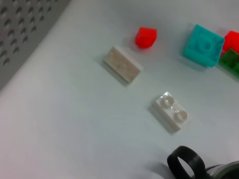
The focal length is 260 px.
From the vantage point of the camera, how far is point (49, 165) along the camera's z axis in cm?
19.3

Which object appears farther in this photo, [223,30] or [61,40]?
[223,30]

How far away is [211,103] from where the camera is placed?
242mm

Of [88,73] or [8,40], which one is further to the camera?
[88,73]

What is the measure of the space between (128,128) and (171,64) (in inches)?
3.01

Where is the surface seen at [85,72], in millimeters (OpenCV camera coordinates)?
(-29, -15, 227)

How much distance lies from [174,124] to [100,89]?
0.069m

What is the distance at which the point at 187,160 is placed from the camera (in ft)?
0.606

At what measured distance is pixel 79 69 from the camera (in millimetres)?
227

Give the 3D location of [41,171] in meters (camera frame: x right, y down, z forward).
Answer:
(-0.056, 0.059, 0.190)

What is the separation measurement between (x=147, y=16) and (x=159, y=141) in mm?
124

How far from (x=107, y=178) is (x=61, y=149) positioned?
0.135ft

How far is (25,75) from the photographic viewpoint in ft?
0.705

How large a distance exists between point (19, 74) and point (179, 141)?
0.143m

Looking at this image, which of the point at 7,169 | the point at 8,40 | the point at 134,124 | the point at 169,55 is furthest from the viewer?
the point at 169,55

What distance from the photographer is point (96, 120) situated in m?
0.213

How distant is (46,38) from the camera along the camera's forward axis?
0.756 ft

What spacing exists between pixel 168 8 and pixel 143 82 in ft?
0.295

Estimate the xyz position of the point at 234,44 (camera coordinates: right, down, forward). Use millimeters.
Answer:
(108, -43, 253)

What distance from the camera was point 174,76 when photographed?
245 mm

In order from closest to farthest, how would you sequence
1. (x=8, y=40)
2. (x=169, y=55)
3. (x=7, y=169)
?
1. (x=8, y=40)
2. (x=7, y=169)
3. (x=169, y=55)

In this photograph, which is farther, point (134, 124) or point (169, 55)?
point (169, 55)

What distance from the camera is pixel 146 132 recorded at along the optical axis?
218 millimetres
